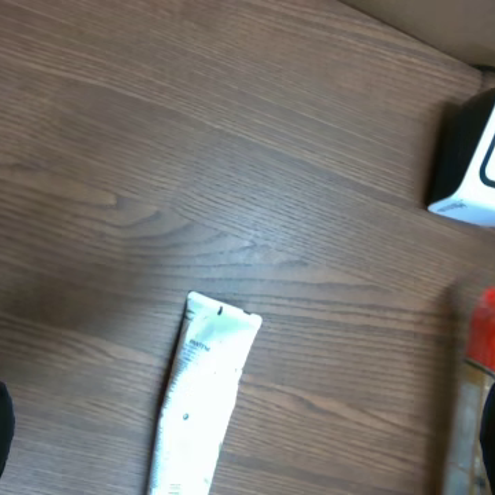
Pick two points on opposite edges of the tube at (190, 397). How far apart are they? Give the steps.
Real size ≈ 6.0 cm
Opposite edges: (166, 392), (233, 407)
Size in pixels = sqrt((233 - 166)^2 + (407 - 392)^2) = 69 px
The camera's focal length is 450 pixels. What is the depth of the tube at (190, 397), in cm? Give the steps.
Distance = focal length * real size / size in pixels = 450 * 6.0 / 69 = 39.1 cm
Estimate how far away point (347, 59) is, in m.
0.436
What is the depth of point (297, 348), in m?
0.426
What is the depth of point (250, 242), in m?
0.415
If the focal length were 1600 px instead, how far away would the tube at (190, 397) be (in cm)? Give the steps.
Distance = focal length * real size / size in pixels = 1600 * 6.0 / 69 = 139.1 cm
